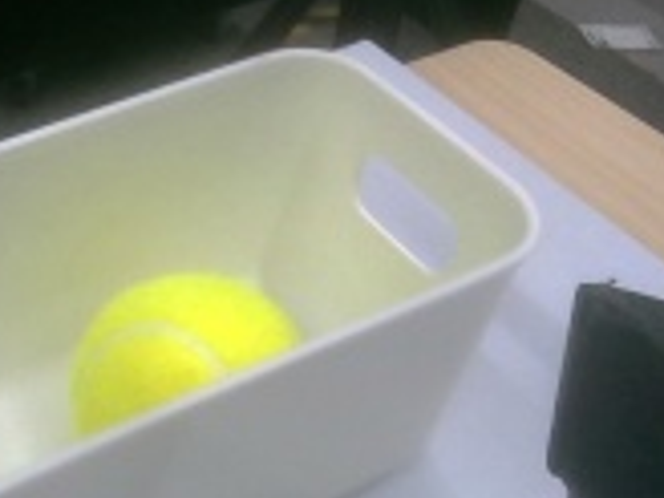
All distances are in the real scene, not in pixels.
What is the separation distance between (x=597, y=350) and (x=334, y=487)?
0.163 meters

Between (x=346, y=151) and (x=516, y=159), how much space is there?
14.5 cm

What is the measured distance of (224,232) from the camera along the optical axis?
29.3 cm

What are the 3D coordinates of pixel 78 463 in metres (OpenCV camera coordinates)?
(-0.048, 0.041, 0.160)

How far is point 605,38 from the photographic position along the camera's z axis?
1.858 meters

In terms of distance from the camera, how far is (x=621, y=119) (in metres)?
0.482

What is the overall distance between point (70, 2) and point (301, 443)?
3.830 ft

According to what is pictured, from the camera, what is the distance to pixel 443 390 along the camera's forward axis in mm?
250

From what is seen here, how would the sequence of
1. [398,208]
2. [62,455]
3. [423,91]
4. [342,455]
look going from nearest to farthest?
[62,455] → [342,455] → [398,208] → [423,91]

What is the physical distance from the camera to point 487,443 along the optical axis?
0.955 feet

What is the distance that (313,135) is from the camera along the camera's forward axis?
28.3 centimetres

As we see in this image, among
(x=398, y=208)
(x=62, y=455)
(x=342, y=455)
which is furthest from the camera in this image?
(x=398, y=208)

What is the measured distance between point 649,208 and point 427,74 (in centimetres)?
12.9

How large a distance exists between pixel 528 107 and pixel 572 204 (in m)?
0.104

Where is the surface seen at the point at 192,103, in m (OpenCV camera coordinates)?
(-0.040, -0.042, 0.251)

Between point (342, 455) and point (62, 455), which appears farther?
point (342, 455)

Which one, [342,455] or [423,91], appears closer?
[342,455]

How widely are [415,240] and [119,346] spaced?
155 mm

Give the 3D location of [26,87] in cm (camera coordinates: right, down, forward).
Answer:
(-53.3, -28.6, 147.8)

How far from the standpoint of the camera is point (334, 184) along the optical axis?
287 millimetres

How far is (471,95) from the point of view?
18.73 inches

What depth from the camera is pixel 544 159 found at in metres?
0.444

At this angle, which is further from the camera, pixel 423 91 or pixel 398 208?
pixel 423 91
